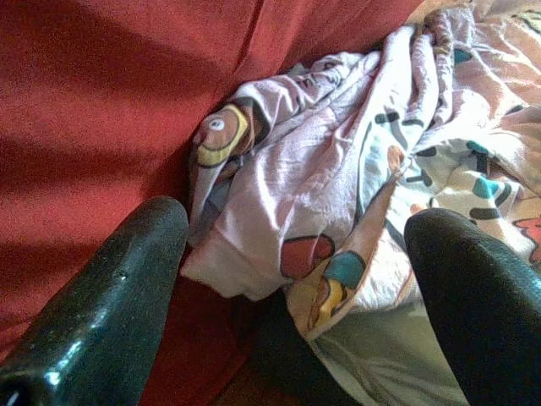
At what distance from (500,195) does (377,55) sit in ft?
0.802

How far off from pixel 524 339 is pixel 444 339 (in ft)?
0.085

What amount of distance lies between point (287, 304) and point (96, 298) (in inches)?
11.97

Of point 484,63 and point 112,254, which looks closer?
point 112,254

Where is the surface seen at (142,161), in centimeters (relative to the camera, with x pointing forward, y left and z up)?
(22.8, 8.5, 2.7)

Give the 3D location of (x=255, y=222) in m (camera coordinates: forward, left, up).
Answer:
(0.298, 0.013, -0.017)

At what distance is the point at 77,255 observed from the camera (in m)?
0.222

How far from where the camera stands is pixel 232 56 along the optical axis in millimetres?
223

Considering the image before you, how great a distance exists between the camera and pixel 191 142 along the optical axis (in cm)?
27.8

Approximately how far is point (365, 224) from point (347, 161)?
0.199 ft

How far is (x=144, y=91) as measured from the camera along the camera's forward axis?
0.580ft

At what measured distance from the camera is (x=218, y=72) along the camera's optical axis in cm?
22.6

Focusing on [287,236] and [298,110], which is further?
[298,110]

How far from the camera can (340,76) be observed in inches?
15.06

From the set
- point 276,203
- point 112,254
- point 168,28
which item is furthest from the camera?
point 276,203

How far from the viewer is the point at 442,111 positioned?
45.6cm

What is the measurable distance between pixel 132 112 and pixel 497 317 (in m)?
0.178

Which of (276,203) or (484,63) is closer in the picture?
(276,203)

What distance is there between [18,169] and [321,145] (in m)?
0.250

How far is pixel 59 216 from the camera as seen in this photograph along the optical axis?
186 millimetres

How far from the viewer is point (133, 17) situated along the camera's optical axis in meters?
0.135

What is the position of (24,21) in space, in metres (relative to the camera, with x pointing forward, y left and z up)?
(0.108, 0.077, 0.057)

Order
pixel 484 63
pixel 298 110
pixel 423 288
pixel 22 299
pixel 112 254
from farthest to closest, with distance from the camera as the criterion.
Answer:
pixel 484 63 > pixel 298 110 > pixel 22 299 > pixel 423 288 > pixel 112 254
